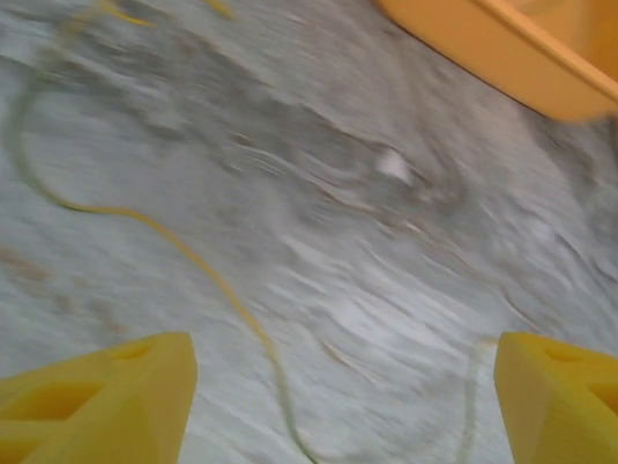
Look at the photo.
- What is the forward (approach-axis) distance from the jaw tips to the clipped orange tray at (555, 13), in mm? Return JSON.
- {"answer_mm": 352}
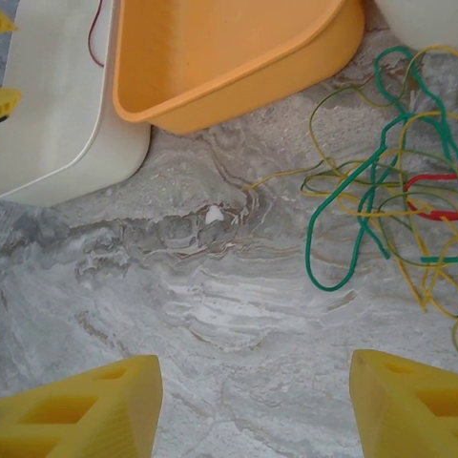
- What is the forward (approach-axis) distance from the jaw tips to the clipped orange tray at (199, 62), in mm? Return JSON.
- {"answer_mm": 376}
